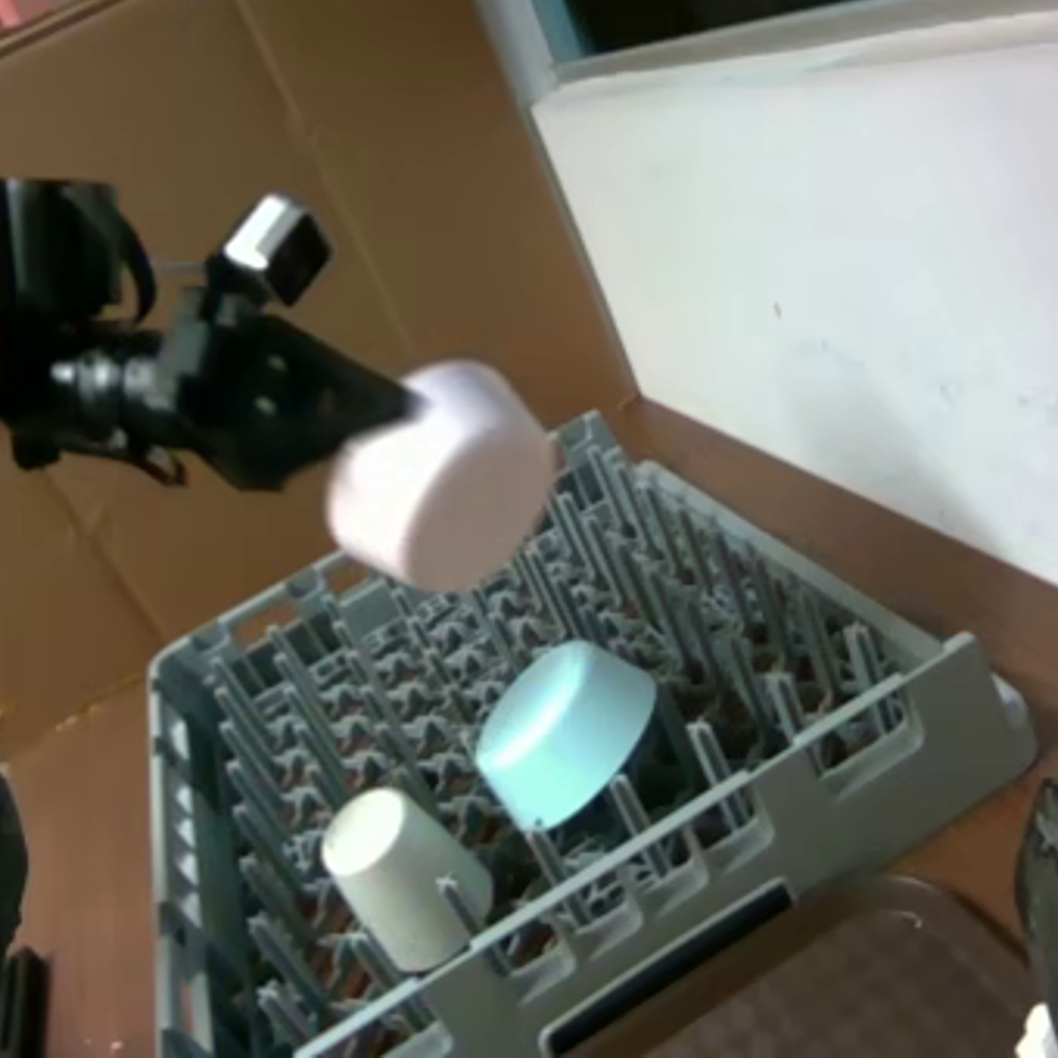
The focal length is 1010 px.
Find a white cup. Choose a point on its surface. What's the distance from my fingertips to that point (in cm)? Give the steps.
Where the fingertips would meet: pixel (505, 864), depth ≈ 9.5 cm
White cup: pixel (396, 854), depth ≈ 54.5 cm
Forward = object depth − fingertip depth = 54.5 − 9.5 = 45.0 cm
Right of the fingertips ≈ -6.0 cm
Down from the fingertips ≈ 16.0 cm
Straight-line distance = √(forward² + right² + down²) = √(45.0² + (-6.0)² + 16.0²) = 48.1 cm
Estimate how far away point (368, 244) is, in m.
1.023
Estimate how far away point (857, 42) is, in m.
0.593
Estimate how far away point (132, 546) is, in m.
1.039
